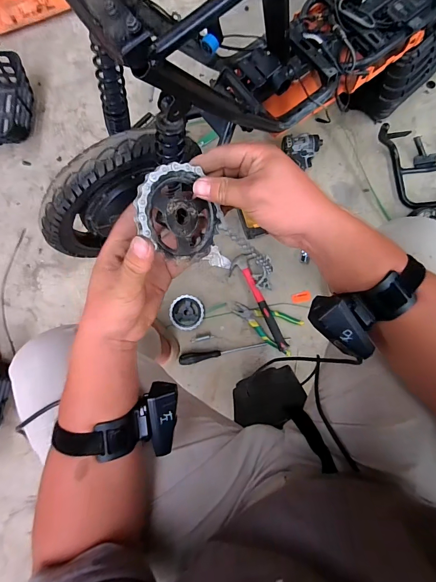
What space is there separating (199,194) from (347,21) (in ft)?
2.014

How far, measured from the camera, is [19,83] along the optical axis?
843mm

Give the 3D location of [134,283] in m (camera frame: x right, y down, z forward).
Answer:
(-0.070, -0.009, 0.272)

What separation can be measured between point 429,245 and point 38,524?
49.0 centimetres

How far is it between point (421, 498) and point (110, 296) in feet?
1.304

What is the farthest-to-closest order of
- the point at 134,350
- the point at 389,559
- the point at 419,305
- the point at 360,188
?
the point at 360,188 → the point at 134,350 → the point at 419,305 → the point at 389,559

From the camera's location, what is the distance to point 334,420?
1.386 feet

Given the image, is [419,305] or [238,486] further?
[238,486]

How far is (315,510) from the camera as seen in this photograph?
12.25 inches

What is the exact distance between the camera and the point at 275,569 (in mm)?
273

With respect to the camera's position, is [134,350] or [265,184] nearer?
[265,184]

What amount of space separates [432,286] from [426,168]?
71.6 centimetres

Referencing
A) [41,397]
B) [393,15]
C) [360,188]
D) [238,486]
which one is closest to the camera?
[41,397]

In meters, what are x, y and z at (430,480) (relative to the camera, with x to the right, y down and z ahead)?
(0.236, 0.205, 0.368)

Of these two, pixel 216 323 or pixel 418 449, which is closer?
pixel 418 449

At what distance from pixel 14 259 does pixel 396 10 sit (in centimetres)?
111.4

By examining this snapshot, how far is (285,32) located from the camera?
1.583 feet

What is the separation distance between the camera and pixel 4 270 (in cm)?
93.9

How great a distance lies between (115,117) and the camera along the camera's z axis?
578 millimetres

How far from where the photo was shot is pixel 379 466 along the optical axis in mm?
386

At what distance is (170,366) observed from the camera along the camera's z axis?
849 millimetres

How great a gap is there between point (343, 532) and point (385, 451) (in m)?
0.138

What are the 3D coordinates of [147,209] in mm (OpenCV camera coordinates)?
(-58, -69, 257)
